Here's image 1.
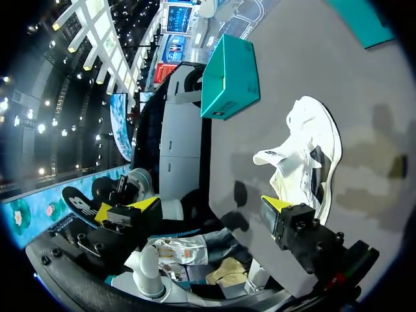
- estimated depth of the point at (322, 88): 21 centimeters
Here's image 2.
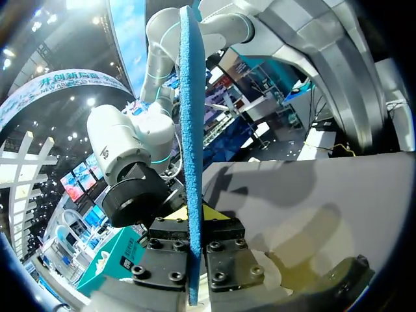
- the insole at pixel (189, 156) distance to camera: 6 centimeters
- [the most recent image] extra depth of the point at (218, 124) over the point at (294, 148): 111 centimeters
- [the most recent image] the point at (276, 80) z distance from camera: 163 centimeters
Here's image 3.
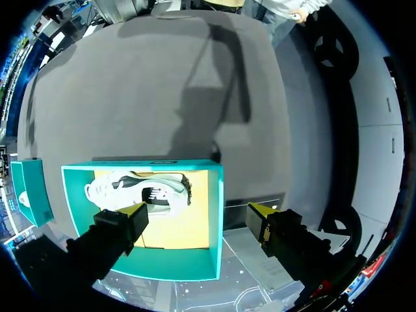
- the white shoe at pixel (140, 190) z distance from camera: 25 centimeters
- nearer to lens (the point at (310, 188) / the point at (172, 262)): the point at (172, 262)
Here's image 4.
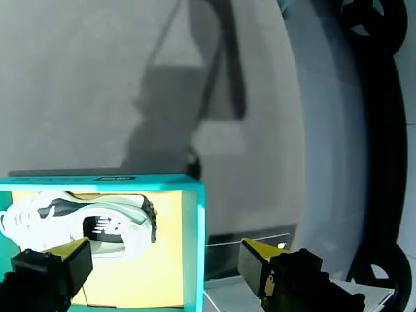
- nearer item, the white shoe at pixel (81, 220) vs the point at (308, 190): the white shoe at pixel (81, 220)
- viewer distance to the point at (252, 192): 39 centimeters
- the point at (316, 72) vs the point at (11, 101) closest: the point at (11, 101)
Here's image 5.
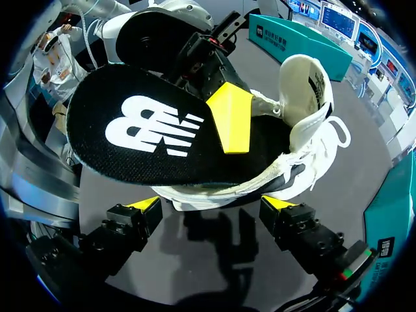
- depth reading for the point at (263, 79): 31 centimeters
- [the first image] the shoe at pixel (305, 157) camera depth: 18 centimeters
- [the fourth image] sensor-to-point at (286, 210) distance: 42 centimeters
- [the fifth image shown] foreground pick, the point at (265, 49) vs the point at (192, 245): the point at (192, 245)
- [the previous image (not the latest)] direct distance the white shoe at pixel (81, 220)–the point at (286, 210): 39 centimeters
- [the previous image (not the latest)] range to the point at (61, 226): 22 centimeters
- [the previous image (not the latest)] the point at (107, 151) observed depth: 33 centimeters
